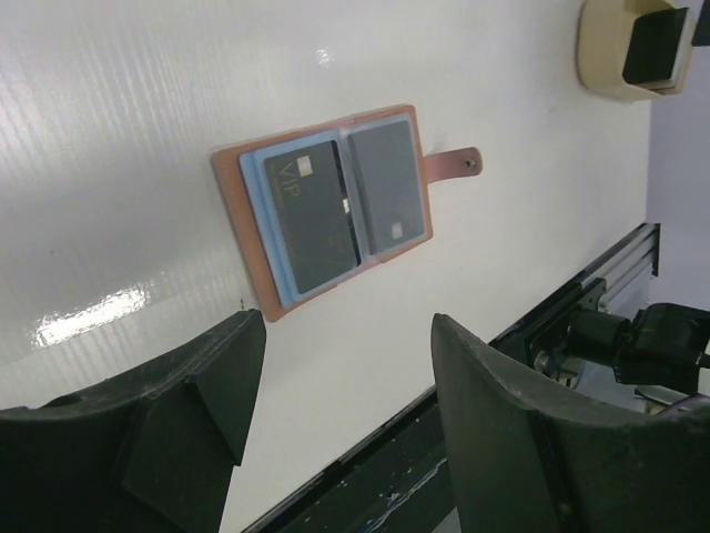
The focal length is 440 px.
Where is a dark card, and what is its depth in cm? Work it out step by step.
Position in the image: (306, 180)
Endpoints: (299, 150), (332, 277)
Span in pixels = √((332 - 299)² + (277 - 150)²) = 131 px
Actual span ≈ 8.4 cm
Depth = focal length · actual span / span in pixels = 440 · 8.4 / 131 = 28.2 cm
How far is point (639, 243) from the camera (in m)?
0.670
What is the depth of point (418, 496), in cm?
40.0
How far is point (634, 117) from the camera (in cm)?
58.1
